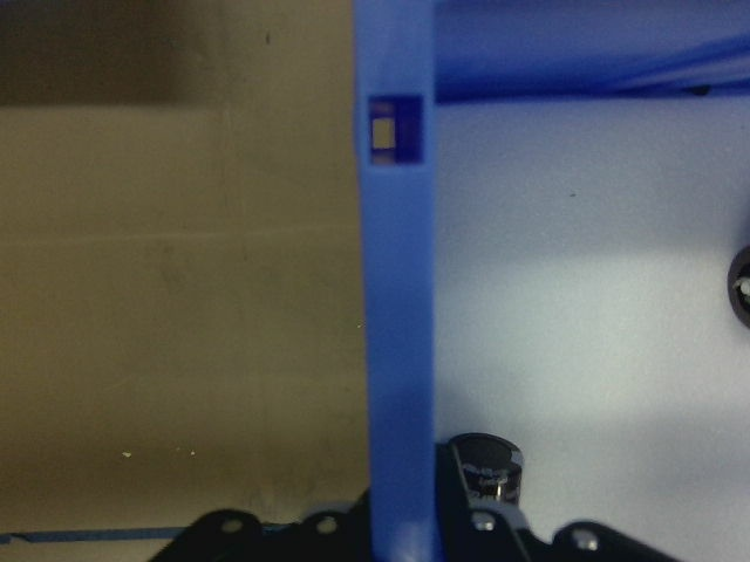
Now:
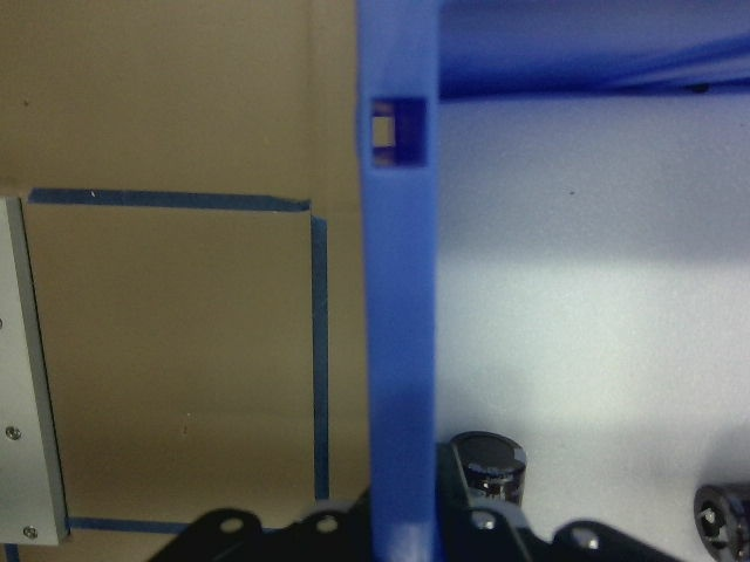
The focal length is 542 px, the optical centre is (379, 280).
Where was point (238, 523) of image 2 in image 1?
on the gripper
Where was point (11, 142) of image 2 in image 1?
out of view
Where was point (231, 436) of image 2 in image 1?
out of view
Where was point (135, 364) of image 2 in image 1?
out of view
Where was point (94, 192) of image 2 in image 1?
out of view
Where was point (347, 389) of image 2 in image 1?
out of view
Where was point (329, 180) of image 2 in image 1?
out of view
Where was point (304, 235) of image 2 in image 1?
out of view
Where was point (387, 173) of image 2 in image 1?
moved
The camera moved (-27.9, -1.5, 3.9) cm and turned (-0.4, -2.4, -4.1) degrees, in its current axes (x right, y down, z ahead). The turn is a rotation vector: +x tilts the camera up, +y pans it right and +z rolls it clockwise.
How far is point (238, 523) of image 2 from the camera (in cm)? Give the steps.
Match in image 1: it moves with the camera, so can't triangulate
Depth by eye ≈ 11.1 cm
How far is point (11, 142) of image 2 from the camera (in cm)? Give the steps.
Match in image 1: out of view, so can't triangulate
Depth by eye ≈ 33.3 cm
